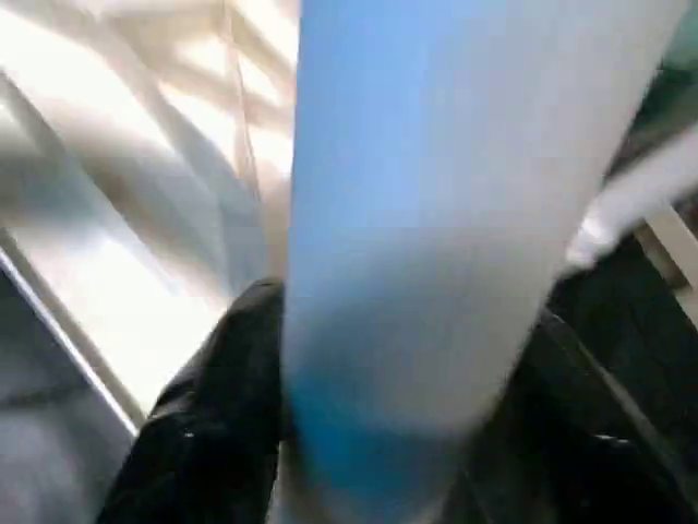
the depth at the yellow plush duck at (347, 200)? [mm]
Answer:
No yellow plush duck in view
At what distance from the camera does the spot at (240, 69) appear? [mm]
Answer:
326
Which of the two, the spot at (184, 118) or the spot at (48, 219), is further from the camera?
Answer:
spot at (184, 118)
